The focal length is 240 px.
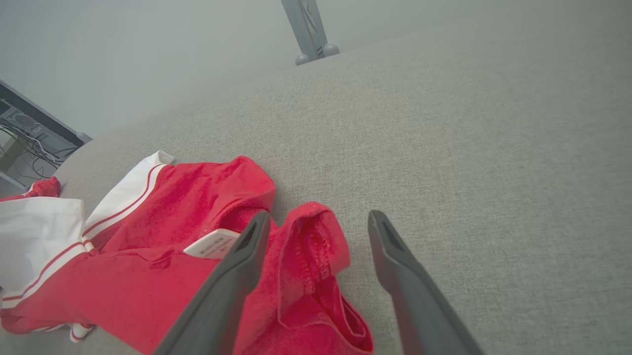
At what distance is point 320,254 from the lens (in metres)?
0.121

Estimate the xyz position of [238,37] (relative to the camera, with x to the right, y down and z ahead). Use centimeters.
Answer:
(-19.1, -39.6, 59.4)

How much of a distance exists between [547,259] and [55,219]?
15.79 inches

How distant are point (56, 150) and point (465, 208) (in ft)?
7.100

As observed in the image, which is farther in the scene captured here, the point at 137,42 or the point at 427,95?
the point at 137,42

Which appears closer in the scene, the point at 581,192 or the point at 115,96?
the point at 581,192

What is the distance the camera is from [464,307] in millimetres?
141

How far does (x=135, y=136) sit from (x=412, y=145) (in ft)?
1.457

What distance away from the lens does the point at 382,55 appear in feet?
0.973

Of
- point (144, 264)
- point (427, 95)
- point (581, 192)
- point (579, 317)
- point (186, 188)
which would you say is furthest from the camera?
point (186, 188)

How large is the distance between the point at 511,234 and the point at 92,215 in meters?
0.391

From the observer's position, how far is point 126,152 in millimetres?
383

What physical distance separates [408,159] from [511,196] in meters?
0.075

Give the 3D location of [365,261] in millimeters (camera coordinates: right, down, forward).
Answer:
(34, 44, 171)

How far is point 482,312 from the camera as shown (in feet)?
0.452

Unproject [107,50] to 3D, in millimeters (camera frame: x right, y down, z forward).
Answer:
(-562, -400, 634)

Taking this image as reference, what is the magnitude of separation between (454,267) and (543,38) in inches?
10.02

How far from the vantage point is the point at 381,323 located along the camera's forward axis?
15.1cm

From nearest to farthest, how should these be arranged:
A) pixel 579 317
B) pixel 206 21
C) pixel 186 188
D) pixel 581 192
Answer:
pixel 579 317
pixel 581 192
pixel 186 188
pixel 206 21

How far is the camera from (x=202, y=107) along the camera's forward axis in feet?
1.264

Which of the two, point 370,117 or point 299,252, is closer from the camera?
point 299,252

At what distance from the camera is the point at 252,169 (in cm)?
22.3

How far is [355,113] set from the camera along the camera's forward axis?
248 millimetres
